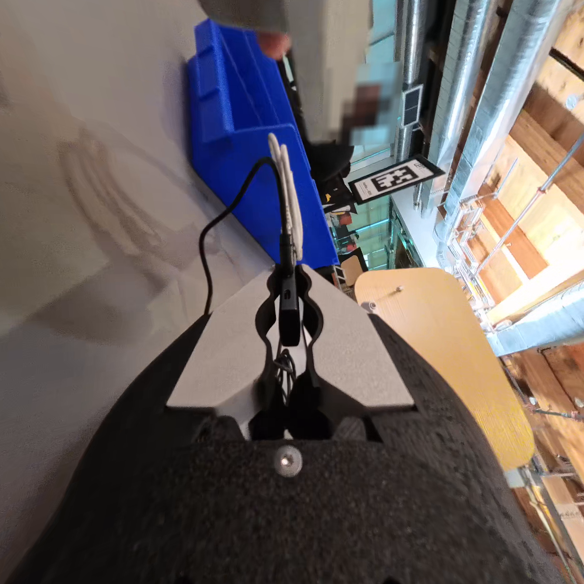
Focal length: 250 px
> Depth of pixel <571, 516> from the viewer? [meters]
3.509
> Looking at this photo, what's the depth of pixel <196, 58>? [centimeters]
25.4
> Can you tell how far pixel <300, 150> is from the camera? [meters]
0.222
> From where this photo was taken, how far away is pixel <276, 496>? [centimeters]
4.5
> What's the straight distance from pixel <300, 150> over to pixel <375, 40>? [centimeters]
575.3
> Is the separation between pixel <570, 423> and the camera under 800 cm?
yes
